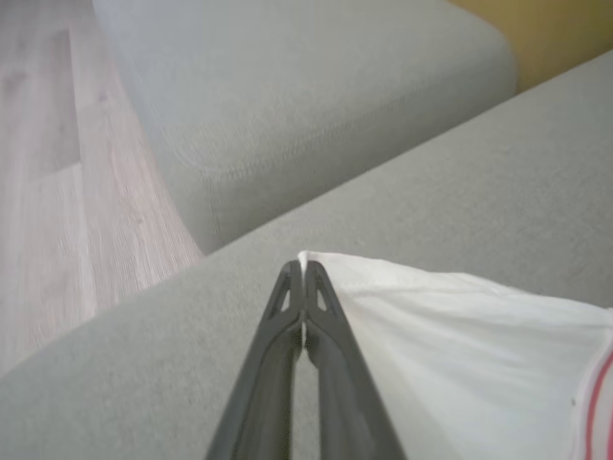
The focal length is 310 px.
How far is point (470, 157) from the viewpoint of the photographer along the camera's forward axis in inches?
11.26

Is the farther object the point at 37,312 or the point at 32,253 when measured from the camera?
the point at 32,253

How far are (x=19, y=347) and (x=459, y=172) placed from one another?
0.86 meters

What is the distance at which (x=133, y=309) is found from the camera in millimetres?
248

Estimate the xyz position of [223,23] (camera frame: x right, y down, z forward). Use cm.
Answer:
(-13.4, -33.5, 50.9)

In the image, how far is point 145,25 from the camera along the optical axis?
57.3 centimetres

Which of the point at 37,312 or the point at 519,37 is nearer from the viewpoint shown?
the point at 519,37

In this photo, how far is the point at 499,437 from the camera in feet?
0.52

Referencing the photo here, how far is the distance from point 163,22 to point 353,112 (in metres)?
0.42

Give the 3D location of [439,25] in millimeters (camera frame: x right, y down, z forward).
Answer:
(204, -313, 481)

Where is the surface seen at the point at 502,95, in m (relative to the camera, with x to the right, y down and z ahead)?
(0.305, -0.210, 0.488)

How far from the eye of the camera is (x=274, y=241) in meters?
0.26

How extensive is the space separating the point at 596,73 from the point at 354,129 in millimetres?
285

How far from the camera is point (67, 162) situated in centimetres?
93.6

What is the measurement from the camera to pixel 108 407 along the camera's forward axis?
19.2cm

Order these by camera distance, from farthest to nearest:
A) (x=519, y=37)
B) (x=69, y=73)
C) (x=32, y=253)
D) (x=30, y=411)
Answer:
1. (x=69, y=73)
2. (x=32, y=253)
3. (x=519, y=37)
4. (x=30, y=411)

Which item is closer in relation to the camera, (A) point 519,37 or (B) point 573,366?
(B) point 573,366

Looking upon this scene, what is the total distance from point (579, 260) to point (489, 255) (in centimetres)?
5.7

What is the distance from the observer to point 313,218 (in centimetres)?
27.4

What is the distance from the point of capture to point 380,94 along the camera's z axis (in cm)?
40.4

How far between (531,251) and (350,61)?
13.12 inches

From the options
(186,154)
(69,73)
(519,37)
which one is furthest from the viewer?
(69,73)

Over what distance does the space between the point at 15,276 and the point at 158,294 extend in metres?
0.74
